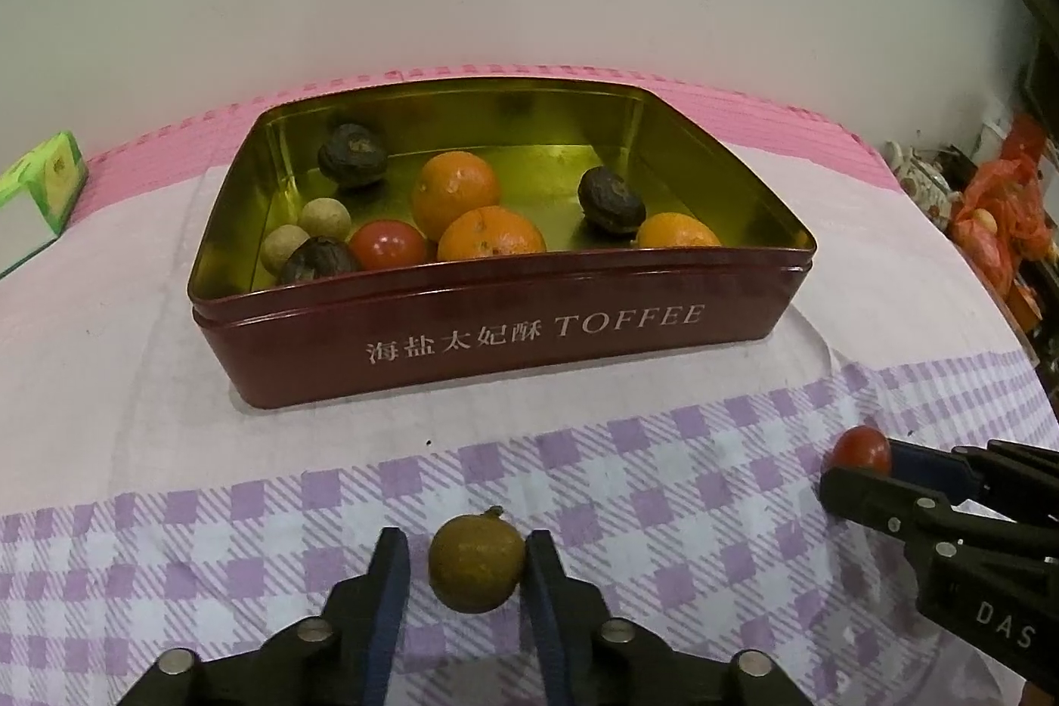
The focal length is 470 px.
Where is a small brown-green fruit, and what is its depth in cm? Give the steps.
Pixel: (476, 564)
Endpoints: (429, 577), (525, 548)
Span in the image = sqrt((525 - 429)^2 + (577 - 548)^2) = 100 px
Real span ≈ 2.5 cm
Depth = focal length * real span / span in the image = 470 * 2.5 / 100 = 11.8 cm
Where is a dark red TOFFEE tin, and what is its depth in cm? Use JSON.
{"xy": [537, 341], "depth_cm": 15.4}
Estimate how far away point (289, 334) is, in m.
0.129
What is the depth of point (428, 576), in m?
0.115
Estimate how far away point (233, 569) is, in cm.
12.6
